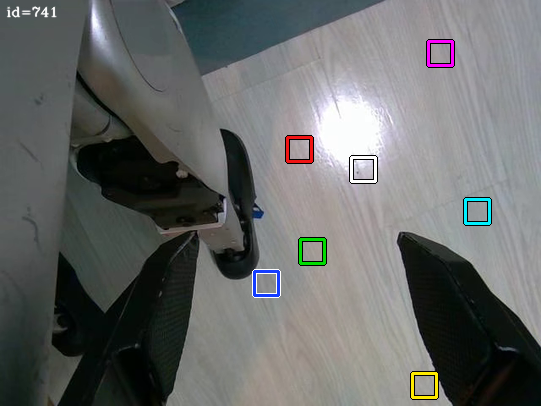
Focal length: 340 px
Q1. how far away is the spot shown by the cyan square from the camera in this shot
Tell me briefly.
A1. The camera is 48.4 cm from the spot shown by the cyan square.

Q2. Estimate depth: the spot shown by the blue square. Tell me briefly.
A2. Roughly 49.5 cm from the viewpoint.

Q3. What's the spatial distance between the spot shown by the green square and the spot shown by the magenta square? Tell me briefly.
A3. Somewhere around 32.2 cm.

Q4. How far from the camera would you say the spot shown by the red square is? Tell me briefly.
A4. Approximately 47.1 cm.

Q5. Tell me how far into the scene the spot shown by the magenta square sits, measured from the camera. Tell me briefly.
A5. 45.6 cm or so.

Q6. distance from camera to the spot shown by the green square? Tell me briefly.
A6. Roughly 49.2 cm from the viewpoint.

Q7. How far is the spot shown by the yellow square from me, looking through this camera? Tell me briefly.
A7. The spot shown by the yellow square sits about 51.9 cm away.

